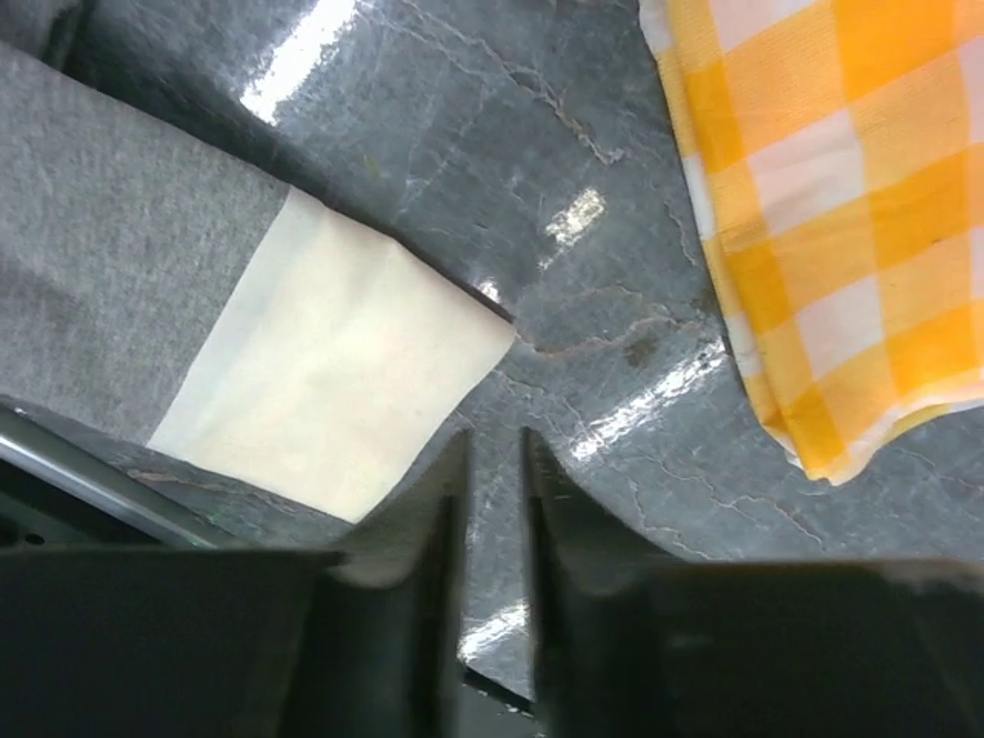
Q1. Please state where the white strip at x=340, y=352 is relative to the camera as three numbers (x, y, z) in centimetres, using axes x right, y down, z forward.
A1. (-4.6, -0.5, 17.4)

